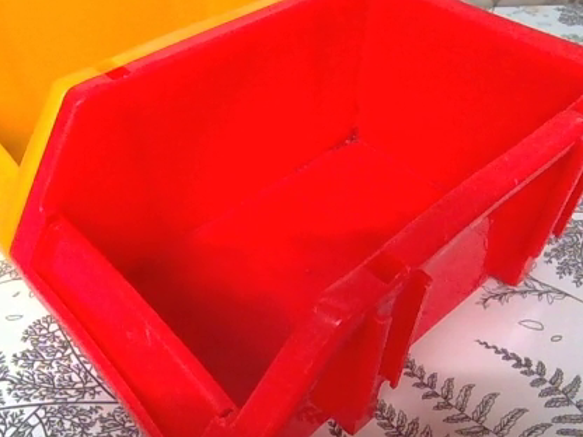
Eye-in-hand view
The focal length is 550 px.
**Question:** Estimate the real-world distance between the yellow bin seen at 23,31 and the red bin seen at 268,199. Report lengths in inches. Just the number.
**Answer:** 5.6

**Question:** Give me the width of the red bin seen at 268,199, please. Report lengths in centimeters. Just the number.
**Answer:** 12.9

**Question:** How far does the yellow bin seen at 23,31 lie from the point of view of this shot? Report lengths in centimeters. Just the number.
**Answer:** 25.8

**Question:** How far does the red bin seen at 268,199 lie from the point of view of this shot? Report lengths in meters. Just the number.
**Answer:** 0.248

